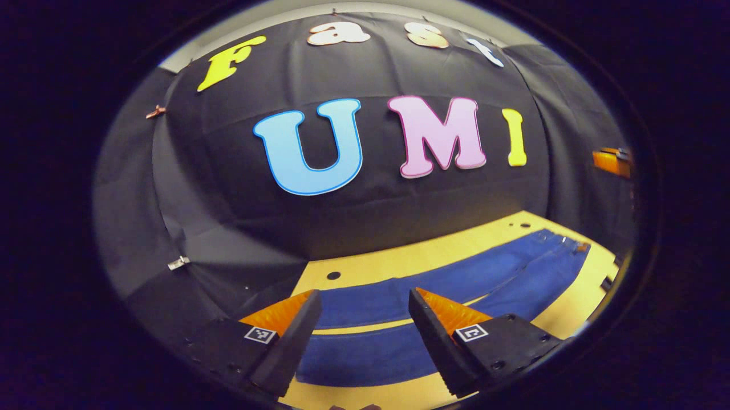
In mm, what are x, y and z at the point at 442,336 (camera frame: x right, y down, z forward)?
(39, 73, 63)

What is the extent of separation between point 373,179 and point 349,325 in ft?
1.62

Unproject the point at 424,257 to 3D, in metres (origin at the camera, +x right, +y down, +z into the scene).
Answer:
(0.223, 0.212, 0.639)

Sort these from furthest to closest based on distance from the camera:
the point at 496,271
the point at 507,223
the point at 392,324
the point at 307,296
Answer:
1. the point at 507,223
2. the point at 496,271
3. the point at 392,324
4. the point at 307,296

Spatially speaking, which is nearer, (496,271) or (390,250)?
(496,271)

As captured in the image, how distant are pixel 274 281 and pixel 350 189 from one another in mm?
566

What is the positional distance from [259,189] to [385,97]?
555 millimetres

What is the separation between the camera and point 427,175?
0.60 meters

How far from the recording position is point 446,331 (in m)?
0.07

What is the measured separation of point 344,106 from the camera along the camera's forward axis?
491 mm

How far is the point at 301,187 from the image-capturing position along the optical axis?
56.4 centimetres

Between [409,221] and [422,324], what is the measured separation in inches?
24.10

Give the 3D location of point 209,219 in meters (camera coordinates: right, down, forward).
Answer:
(-0.607, 0.050, 0.518)

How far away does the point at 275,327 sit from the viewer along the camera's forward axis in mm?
72

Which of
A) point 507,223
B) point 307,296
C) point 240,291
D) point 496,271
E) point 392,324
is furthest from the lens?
point 507,223

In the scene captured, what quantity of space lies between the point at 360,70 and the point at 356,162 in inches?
14.93

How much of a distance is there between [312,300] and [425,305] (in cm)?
8.3

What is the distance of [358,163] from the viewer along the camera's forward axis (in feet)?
1.83

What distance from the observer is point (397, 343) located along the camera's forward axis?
0.27 m

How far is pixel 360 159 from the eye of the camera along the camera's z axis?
555 mm

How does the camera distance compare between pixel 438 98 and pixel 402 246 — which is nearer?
pixel 438 98

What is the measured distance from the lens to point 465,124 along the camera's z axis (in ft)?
1.74

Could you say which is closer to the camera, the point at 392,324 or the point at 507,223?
the point at 392,324
